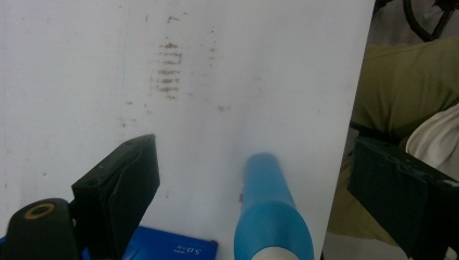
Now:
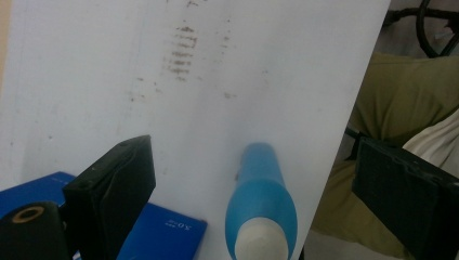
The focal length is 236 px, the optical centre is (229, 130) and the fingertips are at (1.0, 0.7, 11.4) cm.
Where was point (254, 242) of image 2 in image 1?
out of view
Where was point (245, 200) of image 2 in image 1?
[253, 228]
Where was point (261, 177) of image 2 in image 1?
[267, 198]
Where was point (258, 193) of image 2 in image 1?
[266, 218]
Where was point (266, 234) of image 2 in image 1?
out of view
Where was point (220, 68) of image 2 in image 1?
[210, 81]
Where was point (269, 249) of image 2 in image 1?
out of view
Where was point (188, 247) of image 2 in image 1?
out of view
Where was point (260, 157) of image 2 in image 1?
[263, 169]
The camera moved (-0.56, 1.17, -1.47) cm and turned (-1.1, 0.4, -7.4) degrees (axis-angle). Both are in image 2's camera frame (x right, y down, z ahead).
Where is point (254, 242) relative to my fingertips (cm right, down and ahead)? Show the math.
Match in image 1: out of view, so can't triangulate
Depth by eye ≈ 13.9 cm
Right of the camera = (x - centre x) * depth / focal length = (254 - 229) * 13.9 / 236 = 1.5 cm
Down from the camera = (y - centre y) * depth / focal length = (242 - 130) * 13.9 / 236 = 6.6 cm
Offset = (right, down, depth) - fingertips = (1.5, 6.6, 13.9) - (1.0, 0.7, 11.4) = (0.5, 5.9, 2.5) cm
Would the fingertips close on that exact spot? no
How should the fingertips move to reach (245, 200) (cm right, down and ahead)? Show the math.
Match in image 1: (253, 228)
Lens distortion: small
With the camera's turn undone = (253, 228) rotated by (1.1, -0.4, 7.4) degrees = (239, 225)
Disparity in y = 225 - 200 = 25 px
Pixels from centre = 225 - 130 = 95 px
Depth = (focal length * move down - pixels from centre * move ahead) / disparity = (236 * 1.17 - 95 * (-1.47)) / 25 = (276.12 - (-139.65)) / 25 = 415.77 / 25 = 16.6 cm
Right of the camera = (x - centre x) * depth / focal length = (245 - 229) * 16.6 / 236 = 1.1 cm
Down from the camera = (y - centre y) * depth / focal length = (200 - 130) * 16.6 / 236 = 4.9 cm
Offset = (right, down, depth) - fingertips = (1.1, 4.9, 16.6) - (1.0, 0.7, 11.4) = (0.1, 4.2, 5.2) cm
Would the fingertips close on that exact spot? no
